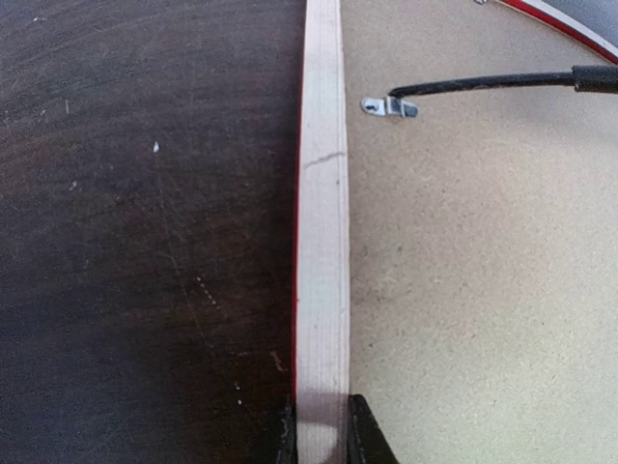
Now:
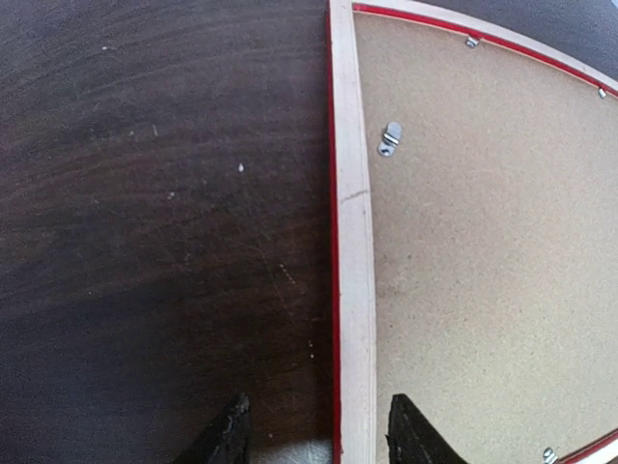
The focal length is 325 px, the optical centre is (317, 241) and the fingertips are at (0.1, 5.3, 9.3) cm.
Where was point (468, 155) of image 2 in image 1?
[479, 120]
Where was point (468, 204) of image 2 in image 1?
[480, 181]
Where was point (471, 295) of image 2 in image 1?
[482, 302]
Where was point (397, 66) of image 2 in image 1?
[389, 12]
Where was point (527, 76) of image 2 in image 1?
[544, 41]
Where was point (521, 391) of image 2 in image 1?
[538, 423]
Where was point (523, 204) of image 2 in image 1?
[547, 186]
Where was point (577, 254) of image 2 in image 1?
[606, 252]
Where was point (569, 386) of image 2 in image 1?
[591, 413]
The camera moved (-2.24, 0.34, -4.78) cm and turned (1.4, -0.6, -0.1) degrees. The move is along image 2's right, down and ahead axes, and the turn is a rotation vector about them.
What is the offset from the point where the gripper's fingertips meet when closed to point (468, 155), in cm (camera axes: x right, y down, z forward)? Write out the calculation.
In image 1: (479, 120)
Lens distortion: large, but it has little effect on this depth
Without the rotation = (479, 120) rotated by (-1.4, 0.6, 0.1) degrees = (482, 129)
Shift in y = 129 - 155 = -26 px
Pixels from centre = 129 - 241 = -112 px
Depth = (focal length × move down - pixels from centre × move ahead) / shift = (325 × 0.34 - (-112) × (-4.78)) / (-26) = (110.5 - 535.36) / (-26) = -424.86 / (-26) = 16.3 cm
Right of the camera ≈ 8.4 cm
Down from the camera ≈ -4.8 cm
Offset = (right, down, depth) - fingertips = (8.4, -4.8, 16.3) - (0.1, 5.3, 9.3) = (8.3, -10.1, 7.0) cm
Between the fingers? no
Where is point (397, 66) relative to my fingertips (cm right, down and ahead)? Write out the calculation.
In image 1: (389, 12)
Lens distortion: too large to triangulate
Depth by eye ≈ 17.7 cm
Right of the camera ≈ 5.0 cm
Down from the camera ≈ -10.8 cm
Offset = (right, down, depth) - fingertips = (5.0, -10.8, 17.7) - (0.1, 5.3, 9.3) = (4.9, -16.1, 8.4) cm
Between the fingers? no
